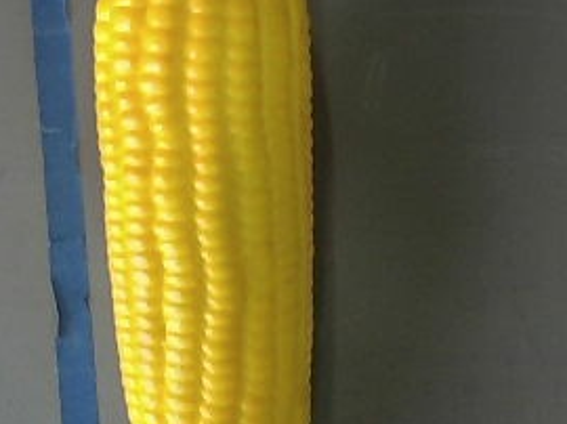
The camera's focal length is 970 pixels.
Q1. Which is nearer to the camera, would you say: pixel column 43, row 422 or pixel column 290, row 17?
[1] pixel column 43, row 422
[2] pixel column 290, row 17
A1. 2

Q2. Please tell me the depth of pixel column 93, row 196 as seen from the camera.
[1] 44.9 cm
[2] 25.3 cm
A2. 2

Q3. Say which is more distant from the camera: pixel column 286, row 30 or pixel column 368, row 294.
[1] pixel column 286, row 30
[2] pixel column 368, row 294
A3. 2

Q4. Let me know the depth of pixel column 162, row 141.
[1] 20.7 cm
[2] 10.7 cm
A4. 1

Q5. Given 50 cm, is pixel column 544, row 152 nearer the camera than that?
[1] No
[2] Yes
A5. 2

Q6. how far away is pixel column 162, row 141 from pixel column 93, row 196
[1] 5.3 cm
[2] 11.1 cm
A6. 1

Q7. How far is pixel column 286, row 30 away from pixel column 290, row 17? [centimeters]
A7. 0.3 cm

